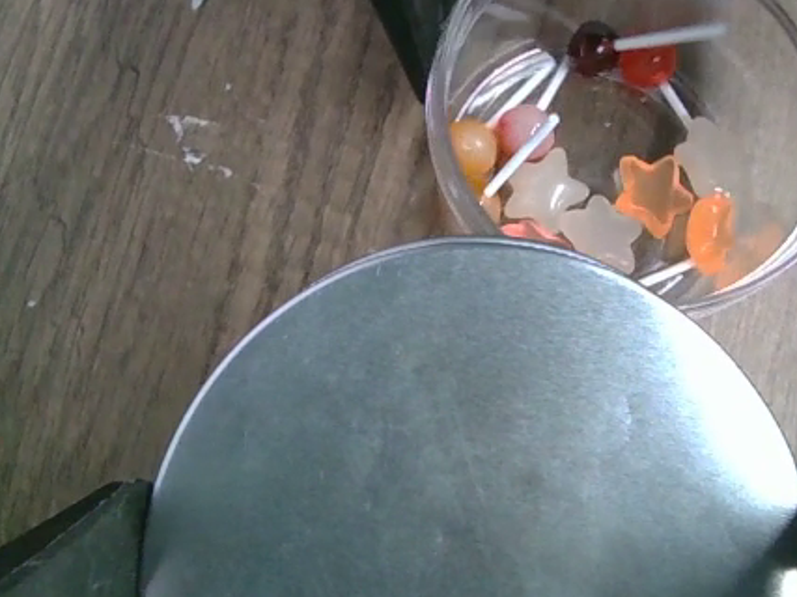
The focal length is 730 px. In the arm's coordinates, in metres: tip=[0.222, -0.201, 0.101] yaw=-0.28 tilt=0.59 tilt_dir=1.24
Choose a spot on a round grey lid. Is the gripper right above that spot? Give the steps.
Round grey lid: at (467, 458)
Spot straight below the gripper: (478, 522)
Error right in the image ≈ -0.001 m
Error up in the image ≈ 0.010 m
Image right, in the arm's axes = (cos(yaw), sin(yaw)) = (cos(-0.28), sin(-0.28)) = (0.961, -0.276)
Image up, in the arm's axes = (-sin(yaw), cos(yaw)) = (0.276, 0.961)
Move = error right · image right + error up · image up = -0.001 · (0.961, -0.276) + 0.010 · (0.276, 0.961) = (0.002, 0.010) m
New position = tip + move = (0.222, -0.201) + (0.002, 0.010) = (0.224, -0.191) m
Length of the move = √(0.002² + 0.010²) = 0.010 m
Lined up (within 0.02 m)? 0.010 < 0.02, so yes
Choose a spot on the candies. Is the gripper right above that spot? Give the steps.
Candies: at (600, 234)
Spot straight below the gripper: (478, 522)
Error right in the image ≈ 0.034 m
Error up in the image ≈ 0.055 m
Image right, in the arm's axes = (cos(yaw), sin(yaw)) = (cos(-0.28), sin(-0.28)) = (0.961, -0.276)
Image up, in the arm's axes = (-sin(yaw), cos(yaw)) = (0.276, 0.961)
Move = error right · image right + error up · image up = 0.034 · (0.961, -0.276) + 0.055 · (0.276, 0.961) = (0.048, 0.043) m
New position = tip + move = (0.222, -0.201) + (0.048, 0.043) = (0.270, -0.158) m
Length of the move = √(0.048² + 0.043²) = 0.064 m
Lined up (within 0.02 m)? 0.064 ≥ 0.02, so no
